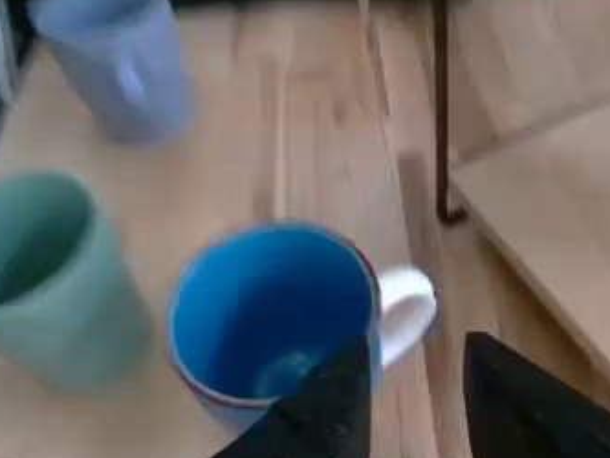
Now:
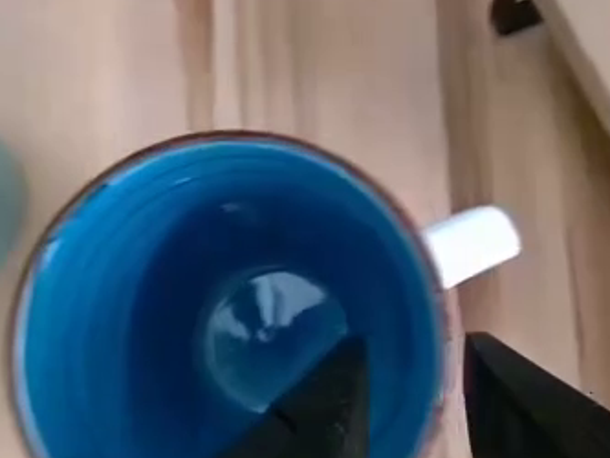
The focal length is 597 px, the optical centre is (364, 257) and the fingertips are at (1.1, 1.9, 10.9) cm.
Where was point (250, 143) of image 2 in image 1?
[293, 228]
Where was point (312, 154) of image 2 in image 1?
[330, 235]
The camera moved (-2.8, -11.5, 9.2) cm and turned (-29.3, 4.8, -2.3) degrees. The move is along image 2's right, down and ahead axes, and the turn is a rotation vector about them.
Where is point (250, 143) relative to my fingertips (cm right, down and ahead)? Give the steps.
Same point in image 1: (293, 228)
Lens distortion: small
Corrected for the turn = (293, 228) rotated by (29.3, -4.8, 2.3) degrees = (231, -126)
Shift in y = -126 - 143 = -269 px
Pixels from centre = -126 - 257 = -383 px
Depth = (focal length * move down - pixels from centre * move ahead) / shift = (597 * (-11.5) - (-383) * 9.2) / (-269) = (-6865.5 - (-3523.6)) / (-269) = -3341.9 / (-269) = 12.4 cm
Right of the camera = (x - centre x) * depth / focal length = (250 - 364) * 12.4 / 597 = -2.4 cm
Down from the camera = (y - centre y) * depth / focal length = (143 - 257) * 12.4 / 597 = -2.4 cm
Offset = (right, down, depth) - fingertips = (-2.4, -2.4, 12.4) - (1.1, 1.9, 10.9) = (-3.5, -4.3, 1.5) cm
Is that point where the fingertips would close? no
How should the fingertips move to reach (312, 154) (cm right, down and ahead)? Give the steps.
Same point in image 1: (330, 235)
Lens distortion: small
Corrected for the turn = (330, 235) rotated by (29.3, -4.8, 2.3) degrees = (276, -113)
Shift in y = -113 - 154 = -267 px
Pixels from centre = -113 - 257 = -370 px
Depth = (focal length * move down - pixels from centre * move ahead) / shift = (597 * (-11.5) - (-370) * 9.2) / (-267) = (-6865.5 - (-3404)) / (-267) = -3461.5 / (-267) = 13.0 cm
Right of the camera = (x - centre x) * depth / focal length = (312 - 364) * 13.0 / 597 = -1.1 cm
Down from the camera = (y - centre y) * depth / focal length = (154 - 257) * 13.0 / 597 = -2.2 cm
Offset = (right, down, depth) - fingertips = (-1.1, -2.2, 13.0) - (1.1, 1.9, 10.9) = (-2.2, -4.1, 2.1) cm
Is that point where the fingertips would close? no
